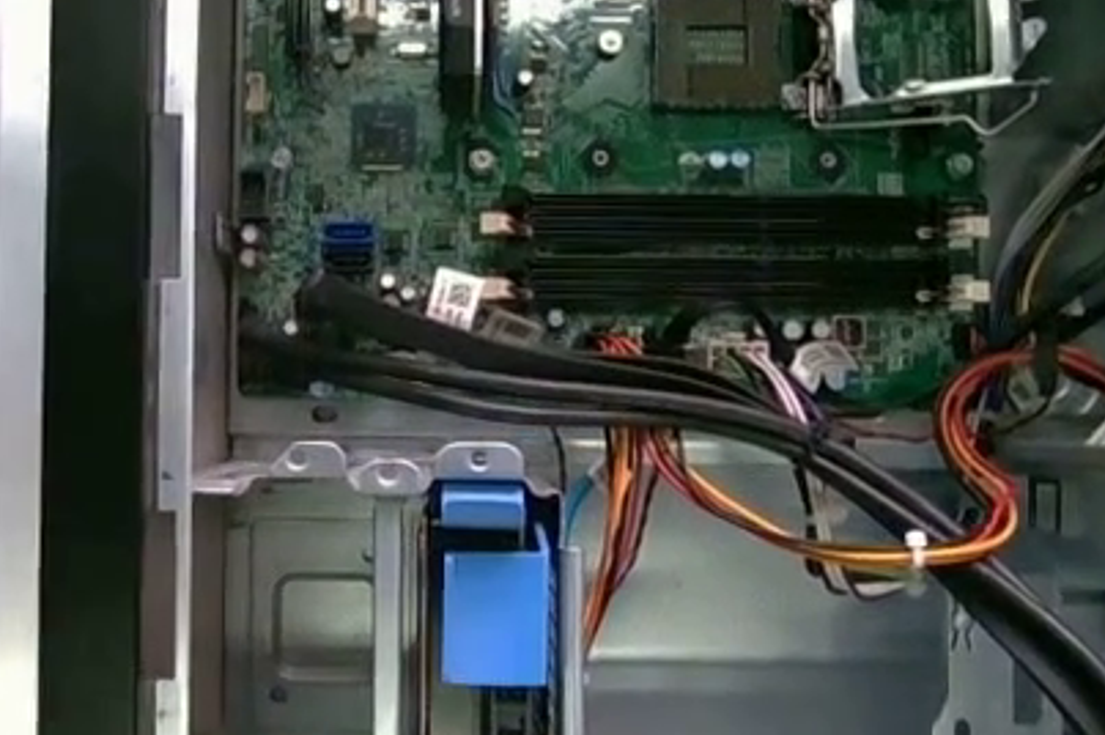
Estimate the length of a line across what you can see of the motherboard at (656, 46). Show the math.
Actual span ≈ 24.4 cm
Opposite edges: (246, 28), (988, 62)
Span in pixels = sqrt((988 - 246)^2 + (62 - 28)^2) = 743 px
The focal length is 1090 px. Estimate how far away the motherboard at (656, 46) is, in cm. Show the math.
Distance = focal length * actual span / span in pixels = 1090 * 24.4 / 743 = 35.8 cm
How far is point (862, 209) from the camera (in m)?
0.352
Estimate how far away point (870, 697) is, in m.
0.368
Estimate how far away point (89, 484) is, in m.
0.201
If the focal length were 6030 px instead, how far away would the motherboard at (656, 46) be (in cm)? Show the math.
Distance = focal length * actual span / span in pixels = 6030 * 24.4 / 743 = 198.0 cm
